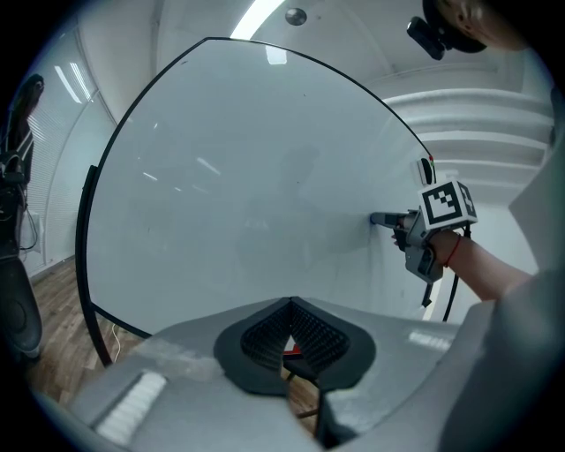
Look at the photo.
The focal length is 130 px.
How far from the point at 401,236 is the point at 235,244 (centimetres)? ~33.1cm.
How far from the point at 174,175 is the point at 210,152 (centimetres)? ~7.5cm.
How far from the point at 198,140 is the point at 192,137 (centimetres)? ~1.7cm.
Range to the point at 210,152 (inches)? ~7.9in.
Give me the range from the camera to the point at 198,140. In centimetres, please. ~19.3cm.
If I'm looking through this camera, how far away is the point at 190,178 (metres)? ~0.192m.
